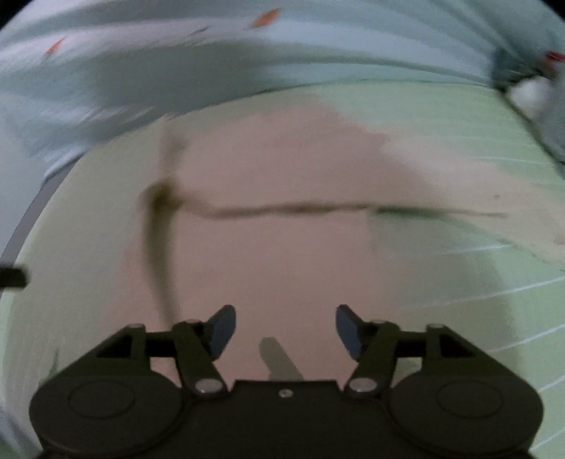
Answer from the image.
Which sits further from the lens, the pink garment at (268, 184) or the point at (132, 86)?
point at (132, 86)
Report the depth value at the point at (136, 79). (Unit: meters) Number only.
0.383
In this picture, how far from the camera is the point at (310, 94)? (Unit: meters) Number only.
0.428
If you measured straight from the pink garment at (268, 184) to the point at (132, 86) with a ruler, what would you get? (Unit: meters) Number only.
0.402
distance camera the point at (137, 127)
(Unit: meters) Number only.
0.479
